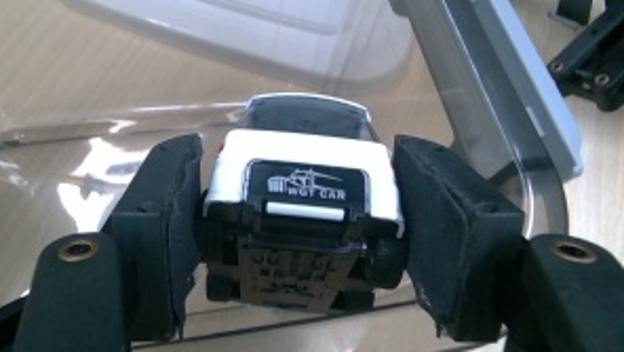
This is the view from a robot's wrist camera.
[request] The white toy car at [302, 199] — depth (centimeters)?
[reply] 8.9
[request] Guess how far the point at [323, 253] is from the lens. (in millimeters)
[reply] 90
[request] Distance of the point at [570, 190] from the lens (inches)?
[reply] 10.5
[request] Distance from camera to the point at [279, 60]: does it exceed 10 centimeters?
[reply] Yes.
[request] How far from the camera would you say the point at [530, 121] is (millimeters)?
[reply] 120
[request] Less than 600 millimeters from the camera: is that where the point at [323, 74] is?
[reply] Yes.
